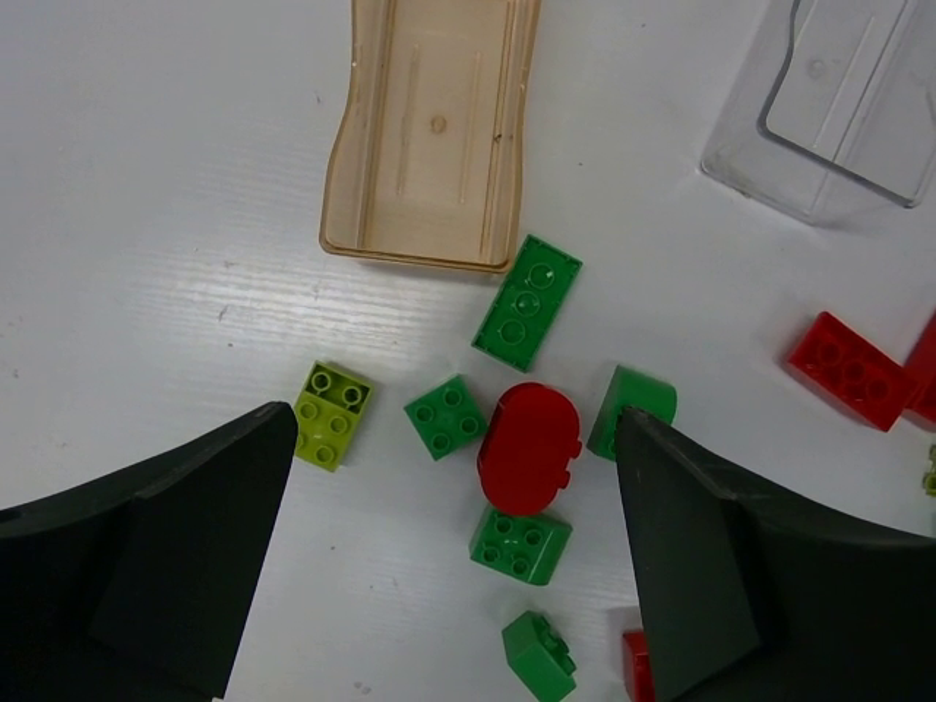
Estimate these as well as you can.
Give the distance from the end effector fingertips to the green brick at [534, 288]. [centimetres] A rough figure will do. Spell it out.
sixteen centimetres
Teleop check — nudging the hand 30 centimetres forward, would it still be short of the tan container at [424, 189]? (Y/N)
N
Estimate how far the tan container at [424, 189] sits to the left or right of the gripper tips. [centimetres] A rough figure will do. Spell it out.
left two centimetres
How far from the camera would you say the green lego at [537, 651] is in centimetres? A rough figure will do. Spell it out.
twenty-eight centimetres
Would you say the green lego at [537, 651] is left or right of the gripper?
right
